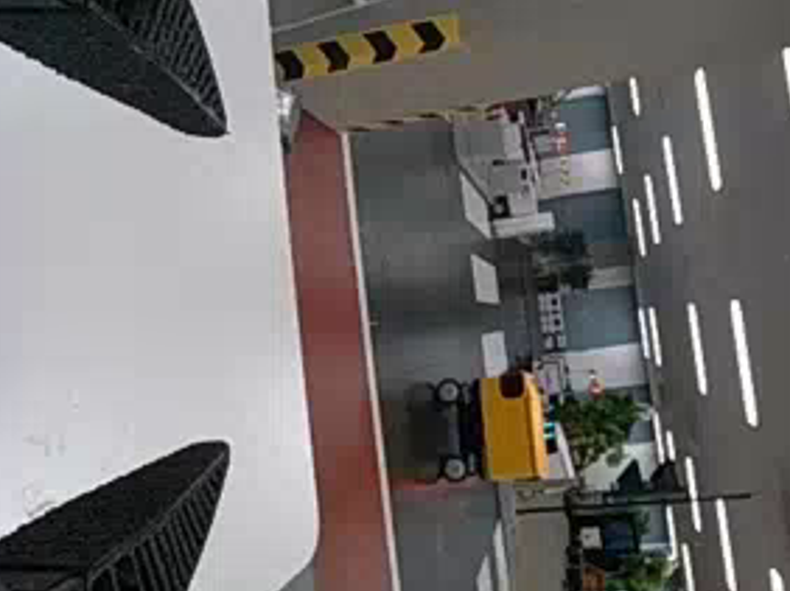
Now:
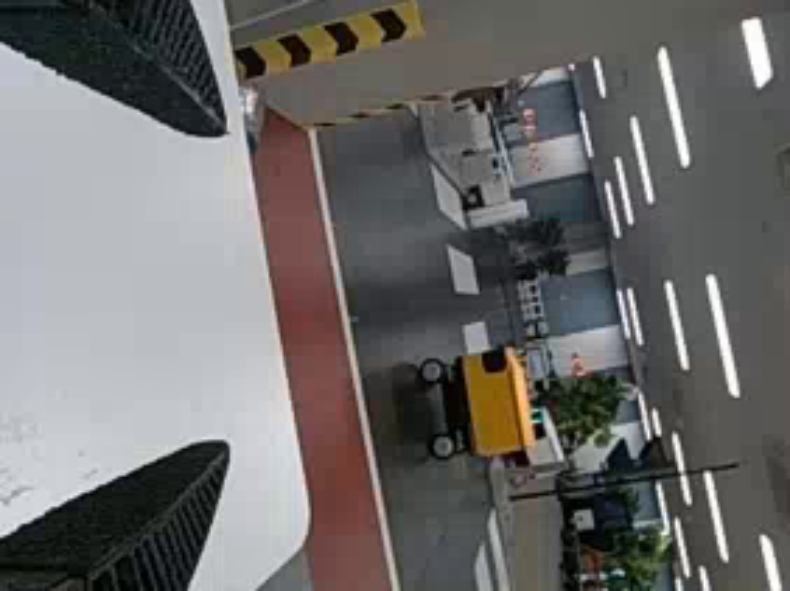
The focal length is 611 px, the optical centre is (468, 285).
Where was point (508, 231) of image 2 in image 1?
[533, 242]
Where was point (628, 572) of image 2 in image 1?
out of view
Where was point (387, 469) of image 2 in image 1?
[398, 483]
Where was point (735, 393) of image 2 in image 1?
[753, 422]
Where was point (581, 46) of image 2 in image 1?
[615, 65]
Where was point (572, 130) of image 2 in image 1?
[604, 145]
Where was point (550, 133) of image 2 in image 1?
[581, 147]
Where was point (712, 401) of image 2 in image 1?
[729, 429]
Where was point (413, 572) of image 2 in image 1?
[415, 580]
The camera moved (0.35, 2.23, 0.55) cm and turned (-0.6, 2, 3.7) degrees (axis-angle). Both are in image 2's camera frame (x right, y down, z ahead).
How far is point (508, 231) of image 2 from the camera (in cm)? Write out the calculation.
Same point in image 1: (533, 242)
Lens distortion: small
Without the rotation = (533, 242) rotated by (0.6, -2, -3.7) degrees = (508, 232)
Shift in y = 232 - 231 = 1 px, too small to triangulate
Depth ≈ 1061.9 cm
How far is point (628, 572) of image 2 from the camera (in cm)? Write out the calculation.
Same point in image 1: out of view, so can't triangulate
Depth ≈ 1089.7 cm
